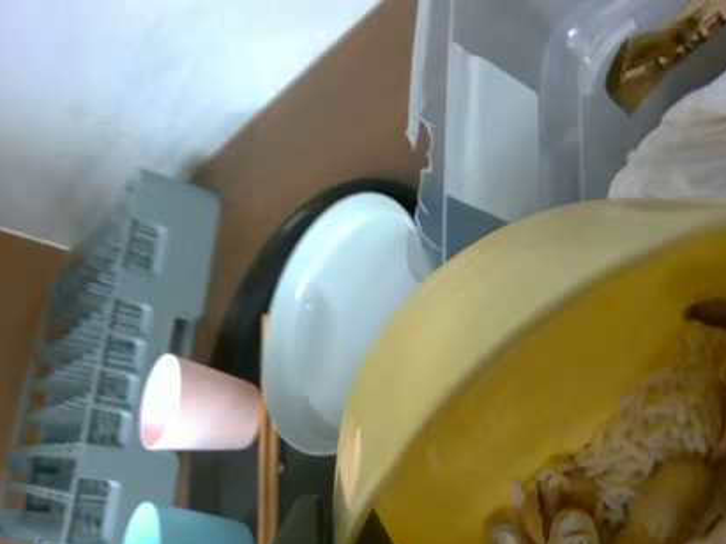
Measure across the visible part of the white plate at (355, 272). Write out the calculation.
Actual size ≈ 18.7 cm
Opposite edges: (275, 426), (392, 200)
Size in pixels = sqrt((392 - 275)^2 + (426 - 200)^2) = 254 px
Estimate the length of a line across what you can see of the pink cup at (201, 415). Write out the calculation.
Actual size ≈ 6.8 cm
Opposite edges: (201, 364), (201, 449)
Size in pixels = 449 - 364 = 85 px
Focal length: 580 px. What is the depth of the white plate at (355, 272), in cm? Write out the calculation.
Distance from the camera = focal length * actual size / size in pixels = 580 * 18.7 / 254 = 42.7 cm
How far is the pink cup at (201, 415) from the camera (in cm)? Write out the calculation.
Distance from the camera = focal length * actual size / size in pixels = 580 * 6.8 / 85 = 46.4 cm
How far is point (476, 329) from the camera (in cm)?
8.1
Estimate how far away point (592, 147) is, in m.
0.29
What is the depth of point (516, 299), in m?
0.08
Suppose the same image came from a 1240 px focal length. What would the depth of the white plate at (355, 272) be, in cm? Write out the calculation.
Distance from the camera = focal length * actual size / size in pixels = 1240 * 18.7 / 254 = 91.3 cm
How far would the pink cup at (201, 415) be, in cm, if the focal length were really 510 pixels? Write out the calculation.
Distance from the camera = focal length * actual size / size in pixels = 510 * 6.8 / 85 = 40.8 cm
